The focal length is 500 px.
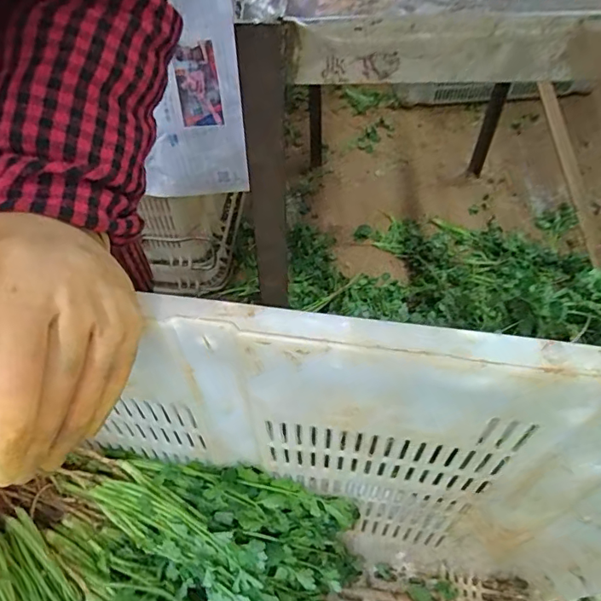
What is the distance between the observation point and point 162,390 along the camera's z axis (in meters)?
0.34

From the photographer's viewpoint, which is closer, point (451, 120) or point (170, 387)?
point (170, 387)

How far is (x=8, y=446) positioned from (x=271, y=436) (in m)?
0.21

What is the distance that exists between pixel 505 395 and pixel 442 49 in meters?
0.19

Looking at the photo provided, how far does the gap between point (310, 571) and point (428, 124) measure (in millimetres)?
1339

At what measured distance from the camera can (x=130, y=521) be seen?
0.42 m

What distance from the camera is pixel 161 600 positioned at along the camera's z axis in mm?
409

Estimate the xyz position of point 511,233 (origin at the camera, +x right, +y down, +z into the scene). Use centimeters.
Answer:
(49.1, -15.0, 122.2)

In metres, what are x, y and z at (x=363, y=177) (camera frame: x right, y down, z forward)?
(0.164, -0.318, 1.387)

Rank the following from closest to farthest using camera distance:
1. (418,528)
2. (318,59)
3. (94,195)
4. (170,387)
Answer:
(94,195) < (318,59) < (170,387) < (418,528)

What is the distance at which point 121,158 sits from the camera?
28.7 centimetres

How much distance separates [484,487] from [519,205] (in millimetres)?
1048

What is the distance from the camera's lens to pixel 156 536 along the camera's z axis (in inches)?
16.13

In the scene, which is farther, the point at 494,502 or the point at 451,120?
the point at 451,120

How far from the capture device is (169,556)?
0.41 meters

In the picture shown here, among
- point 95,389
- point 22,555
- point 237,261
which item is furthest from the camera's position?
point 237,261

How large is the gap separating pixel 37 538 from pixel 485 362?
0.39 meters

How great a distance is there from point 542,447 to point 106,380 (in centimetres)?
25.9

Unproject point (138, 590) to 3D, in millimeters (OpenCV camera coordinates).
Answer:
(-137, 246, 399)

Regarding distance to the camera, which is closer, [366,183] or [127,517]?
[127,517]

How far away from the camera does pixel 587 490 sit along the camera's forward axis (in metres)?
0.32

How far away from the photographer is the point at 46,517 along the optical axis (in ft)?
1.36

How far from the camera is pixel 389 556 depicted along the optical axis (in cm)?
52.3
